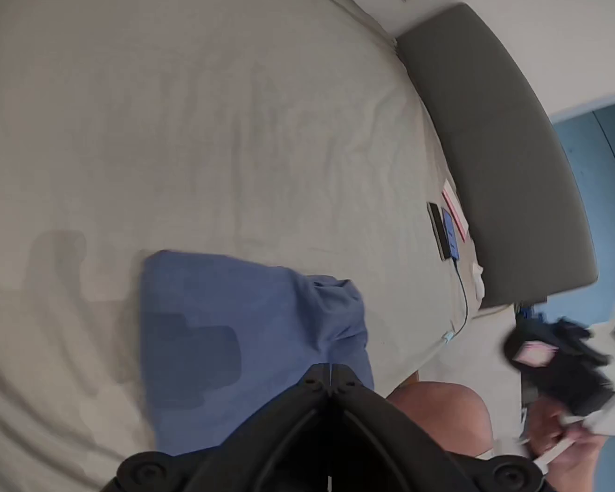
Q1. Report the depth value at the spot at (380, 431).
A. 5.7 inches
B. 3.6 inches
C. 1.4 inches
D. 2.2 inches
A1. D

Q2. If you measured straight from the spot at (151, 321) to the spot at (559, 221) with a ruler, what would you get?
A. 77.1 inches
B. 44.4 inches
A2. B

Q3. How far is the spot at (154, 313) located from the spot at (380, 431)?
A. 3.5 inches
B. 6.8 inches
A3. B

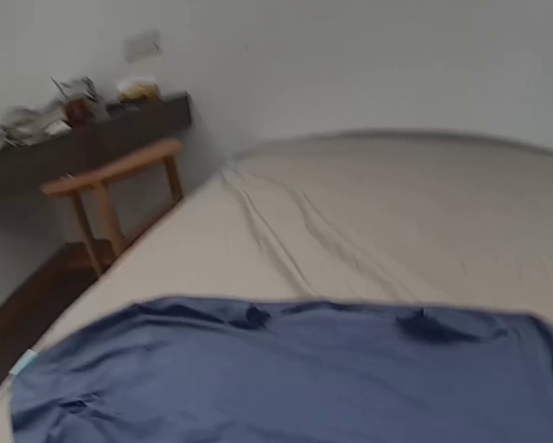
Q4. Report the depth value at the spot at (384, 320).
A. 61.4 inches
B. 15.8 inches
C. 39.0 inches
D. 24.8 inches
A4. B

Q5. If you measured straight from the spot at (498, 145) to the spot at (142, 29) with a ruler, what would you get?
A. 15.6 inches
B. 57.0 inches
C. 37.0 inches
D. 24.1 inches
A5. B

Q6. How far is the spot at (330, 11) located from the spot at (384, 320)?
A. 47.8 inches
B. 103.1 inches
A6. A

